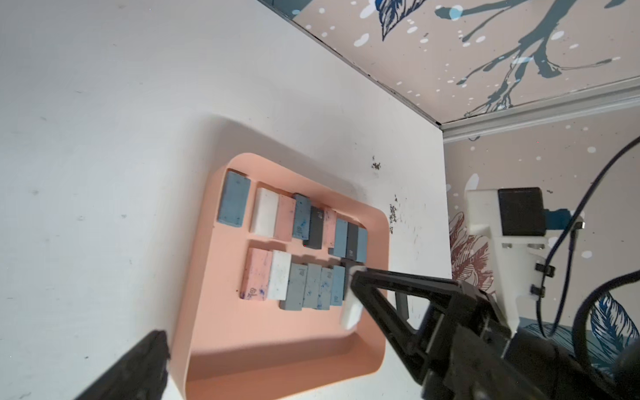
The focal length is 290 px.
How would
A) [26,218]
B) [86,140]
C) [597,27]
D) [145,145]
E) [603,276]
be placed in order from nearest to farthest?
[26,218], [86,140], [145,145], [597,27], [603,276]

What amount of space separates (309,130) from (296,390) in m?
0.264

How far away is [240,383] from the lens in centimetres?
26.3

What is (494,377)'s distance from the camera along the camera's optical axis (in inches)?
3.13

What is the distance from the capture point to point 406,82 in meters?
0.584

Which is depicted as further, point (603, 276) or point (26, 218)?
point (603, 276)

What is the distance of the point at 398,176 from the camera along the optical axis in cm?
55.0

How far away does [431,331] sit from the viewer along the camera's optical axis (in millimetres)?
215

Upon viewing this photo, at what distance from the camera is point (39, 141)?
0.176m

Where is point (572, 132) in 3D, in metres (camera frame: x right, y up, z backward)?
(0.539, 0.138, -0.640)

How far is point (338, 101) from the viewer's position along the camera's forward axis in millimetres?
422

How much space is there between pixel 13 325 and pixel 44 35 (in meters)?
0.169

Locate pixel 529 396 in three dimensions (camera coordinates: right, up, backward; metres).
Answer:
(0.047, -0.041, -0.072)

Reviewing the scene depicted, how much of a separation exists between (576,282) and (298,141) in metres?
0.632

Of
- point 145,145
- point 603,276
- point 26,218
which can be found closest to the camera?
point 26,218

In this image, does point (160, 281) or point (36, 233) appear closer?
point (36, 233)

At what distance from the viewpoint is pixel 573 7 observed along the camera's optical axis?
0.401 meters

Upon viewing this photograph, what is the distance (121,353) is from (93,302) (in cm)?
4.0

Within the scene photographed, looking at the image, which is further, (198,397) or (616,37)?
(616,37)

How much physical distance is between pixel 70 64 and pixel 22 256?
4.74 inches

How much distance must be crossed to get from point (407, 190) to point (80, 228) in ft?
1.659

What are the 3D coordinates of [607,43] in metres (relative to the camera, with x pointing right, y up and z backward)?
(0.464, 0.238, -0.475)

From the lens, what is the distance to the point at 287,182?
0.309 m
